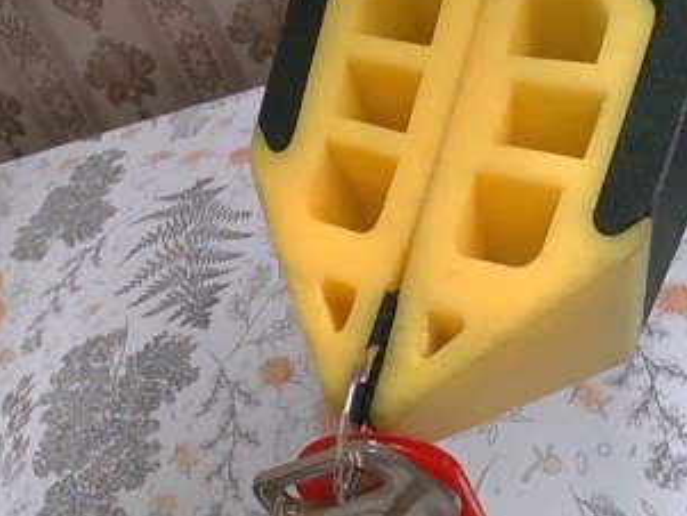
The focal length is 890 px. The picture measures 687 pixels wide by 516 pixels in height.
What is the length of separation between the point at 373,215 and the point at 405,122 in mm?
13

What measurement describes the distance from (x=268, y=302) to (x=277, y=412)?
84 millimetres

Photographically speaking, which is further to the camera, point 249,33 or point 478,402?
point 249,33

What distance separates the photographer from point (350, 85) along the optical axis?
0.115 m

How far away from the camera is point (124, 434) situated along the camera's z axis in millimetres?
482

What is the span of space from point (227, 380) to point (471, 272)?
1.306ft

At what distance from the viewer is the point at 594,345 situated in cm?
11.5

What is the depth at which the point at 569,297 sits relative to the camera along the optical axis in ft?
0.333

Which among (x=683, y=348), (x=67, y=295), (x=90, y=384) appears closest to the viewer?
(x=683, y=348)

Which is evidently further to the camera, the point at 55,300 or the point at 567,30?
the point at 55,300

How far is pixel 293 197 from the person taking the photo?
113 mm

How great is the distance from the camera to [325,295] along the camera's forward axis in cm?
11.1

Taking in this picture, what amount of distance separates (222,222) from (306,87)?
0.491 meters

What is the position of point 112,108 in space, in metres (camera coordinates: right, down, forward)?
(-0.214, -0.138, 0.807)

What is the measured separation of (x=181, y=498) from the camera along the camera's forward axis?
0.438 metres

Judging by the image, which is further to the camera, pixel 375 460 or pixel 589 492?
pixel 589 492

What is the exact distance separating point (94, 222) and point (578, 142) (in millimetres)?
586

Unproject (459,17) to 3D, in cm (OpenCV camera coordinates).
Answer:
(1.4, -2.9, 10.8)

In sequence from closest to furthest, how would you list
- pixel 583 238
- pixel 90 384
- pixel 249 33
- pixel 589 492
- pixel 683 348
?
1. pixel 583 238
2. pixel 589 492
3. pixel 683 348
4. pixel 90 384
5. pixel 249 33

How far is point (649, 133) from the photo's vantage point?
0.325ft

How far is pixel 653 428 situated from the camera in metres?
0.389

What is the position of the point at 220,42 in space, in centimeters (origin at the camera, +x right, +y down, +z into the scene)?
(-10.7, -18.5, 75.8)
